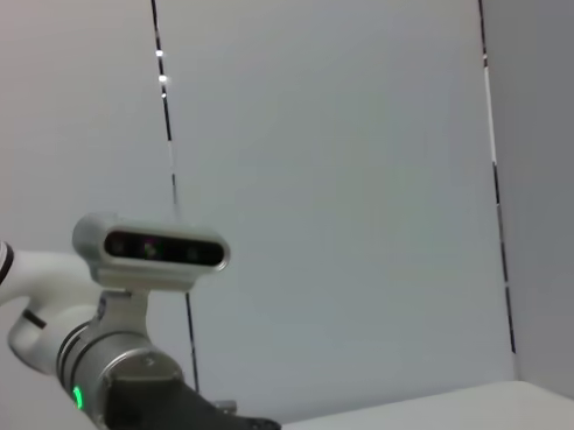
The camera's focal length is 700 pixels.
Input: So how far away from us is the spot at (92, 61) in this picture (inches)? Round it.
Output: ~32 inches
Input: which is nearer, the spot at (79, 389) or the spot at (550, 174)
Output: the spot at (79, 389)
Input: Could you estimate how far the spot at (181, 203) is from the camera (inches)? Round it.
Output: ~32 inches
